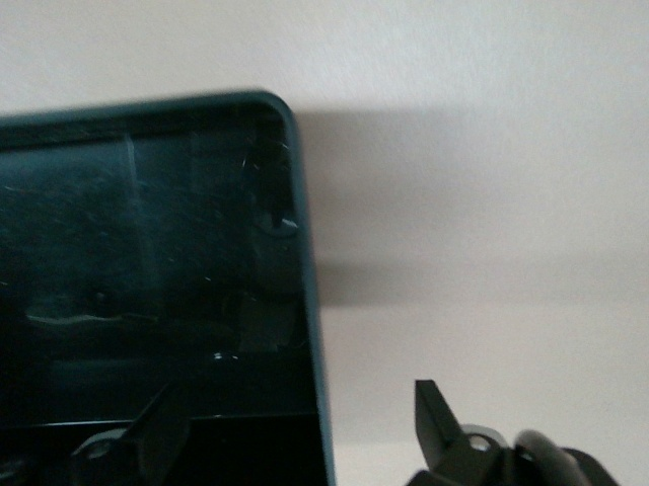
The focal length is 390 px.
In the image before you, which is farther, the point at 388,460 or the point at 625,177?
the point at 388,460

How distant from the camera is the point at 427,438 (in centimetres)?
12.9

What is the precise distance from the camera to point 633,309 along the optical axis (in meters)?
0.27

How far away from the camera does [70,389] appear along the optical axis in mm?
287

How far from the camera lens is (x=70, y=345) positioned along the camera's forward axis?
27.8 cm

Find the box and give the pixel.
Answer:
(305, 305)

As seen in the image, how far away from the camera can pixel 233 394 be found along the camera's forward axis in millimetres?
285

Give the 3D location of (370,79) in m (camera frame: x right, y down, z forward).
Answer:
(0.025, -0.095, 0.224)

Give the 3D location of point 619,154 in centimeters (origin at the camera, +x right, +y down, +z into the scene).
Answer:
(17.4, -5.4, 23.2)

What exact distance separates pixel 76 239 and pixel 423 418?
0.789ft

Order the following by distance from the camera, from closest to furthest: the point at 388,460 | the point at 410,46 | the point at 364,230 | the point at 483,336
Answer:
the point at 410,46 → the point at 364,230 → the point at 483,336 → the point at 388,460

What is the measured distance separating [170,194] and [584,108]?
0.25 meters

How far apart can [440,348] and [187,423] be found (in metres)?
0.19

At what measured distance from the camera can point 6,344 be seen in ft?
0.91

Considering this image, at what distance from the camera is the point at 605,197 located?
241 mm

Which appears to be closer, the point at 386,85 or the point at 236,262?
the point at 386,85

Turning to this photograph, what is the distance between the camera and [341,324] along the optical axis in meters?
0.28

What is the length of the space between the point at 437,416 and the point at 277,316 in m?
0.16
